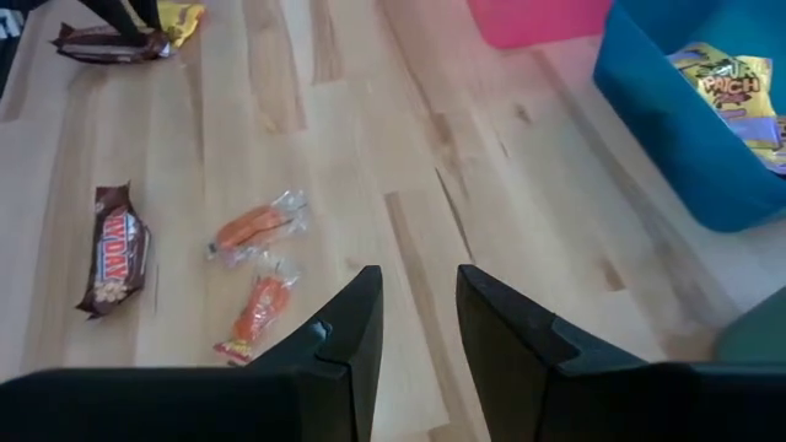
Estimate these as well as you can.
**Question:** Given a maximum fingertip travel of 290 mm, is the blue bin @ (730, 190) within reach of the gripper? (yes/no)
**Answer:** yes

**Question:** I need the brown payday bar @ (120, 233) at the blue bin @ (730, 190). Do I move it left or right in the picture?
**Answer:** right

